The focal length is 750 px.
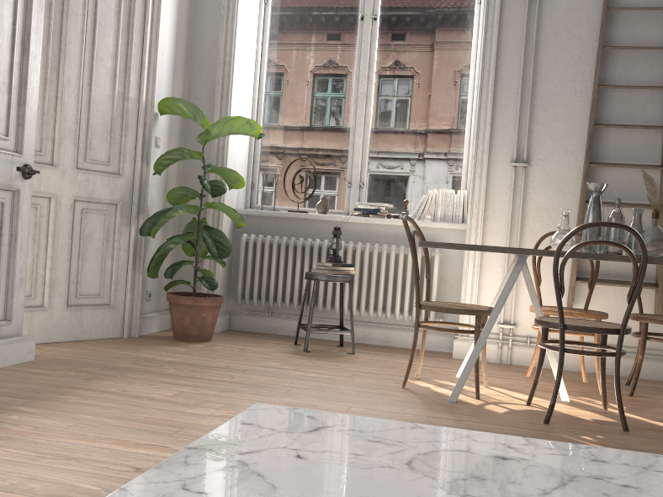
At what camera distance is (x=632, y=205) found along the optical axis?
4.84 metres

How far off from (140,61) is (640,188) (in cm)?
339

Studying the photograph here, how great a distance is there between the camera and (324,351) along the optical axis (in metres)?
5.01

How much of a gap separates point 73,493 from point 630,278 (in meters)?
3.98

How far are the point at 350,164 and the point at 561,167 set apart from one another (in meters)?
1.62

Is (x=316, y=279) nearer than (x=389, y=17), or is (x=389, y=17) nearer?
(x=316, y=279)

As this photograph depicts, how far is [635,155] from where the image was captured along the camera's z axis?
4.94 meters

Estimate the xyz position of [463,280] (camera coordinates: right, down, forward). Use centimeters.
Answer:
(91, 22, 517)

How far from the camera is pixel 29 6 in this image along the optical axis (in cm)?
376

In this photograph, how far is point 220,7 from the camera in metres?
5.57

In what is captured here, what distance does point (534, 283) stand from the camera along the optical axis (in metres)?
5.07

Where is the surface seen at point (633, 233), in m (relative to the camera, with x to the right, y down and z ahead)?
(1.30, -0.07, 3.25)

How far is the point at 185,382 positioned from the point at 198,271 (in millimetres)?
1564

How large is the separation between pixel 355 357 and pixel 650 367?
193cm

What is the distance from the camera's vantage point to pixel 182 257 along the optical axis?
562 centimetres

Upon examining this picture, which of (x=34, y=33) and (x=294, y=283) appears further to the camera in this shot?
(x=294, y=283)

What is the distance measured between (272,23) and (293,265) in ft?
6.55

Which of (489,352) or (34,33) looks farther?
(489,352)

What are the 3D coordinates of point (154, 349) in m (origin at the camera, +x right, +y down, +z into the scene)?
(-1.09, 0.62, 4.57)

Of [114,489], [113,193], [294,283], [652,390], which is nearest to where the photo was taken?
[114,489]

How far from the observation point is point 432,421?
322 centimetres

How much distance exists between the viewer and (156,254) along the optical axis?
16.7ft

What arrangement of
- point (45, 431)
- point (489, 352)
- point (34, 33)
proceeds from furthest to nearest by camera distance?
point (489, 352), point (34, 33), point (45, 431)
